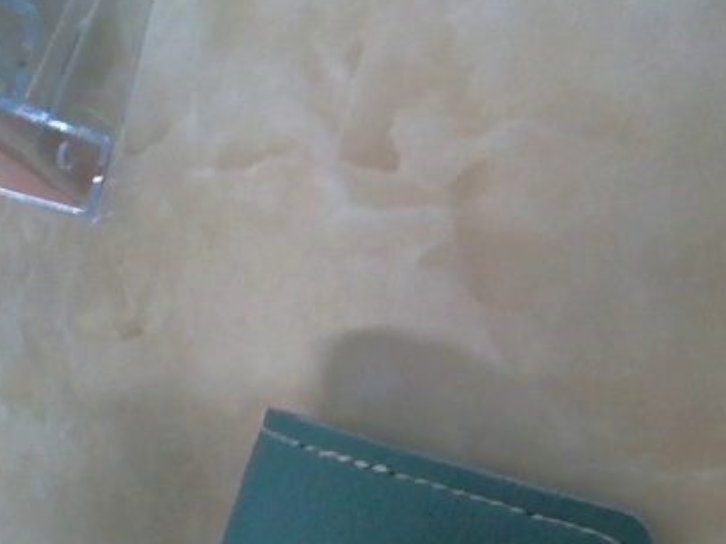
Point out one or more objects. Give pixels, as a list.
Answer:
- clear stand [18,64]

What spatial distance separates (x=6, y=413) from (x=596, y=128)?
20.3cm

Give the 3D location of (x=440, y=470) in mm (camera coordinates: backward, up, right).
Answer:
(-103, -30, 12)

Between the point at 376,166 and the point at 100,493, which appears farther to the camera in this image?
the point at 100,493

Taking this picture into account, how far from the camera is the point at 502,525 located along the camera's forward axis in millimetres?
96

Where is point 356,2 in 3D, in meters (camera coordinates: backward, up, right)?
(-0.130, 0.048, -0.001)

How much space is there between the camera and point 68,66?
17.7 cm

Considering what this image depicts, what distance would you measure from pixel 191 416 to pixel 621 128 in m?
0.11

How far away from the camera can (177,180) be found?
167mm

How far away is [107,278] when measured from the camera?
0.19 metres

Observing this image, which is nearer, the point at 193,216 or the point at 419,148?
the point at 419,148

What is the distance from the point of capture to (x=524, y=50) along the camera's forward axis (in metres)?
0.11

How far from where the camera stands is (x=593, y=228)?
9.8 centimetres

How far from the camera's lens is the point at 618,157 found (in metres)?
0.10

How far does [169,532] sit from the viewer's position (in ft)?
0.55

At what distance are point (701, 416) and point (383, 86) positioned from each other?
7.6 cm

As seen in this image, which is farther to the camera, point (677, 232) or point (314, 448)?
point (314, 448)
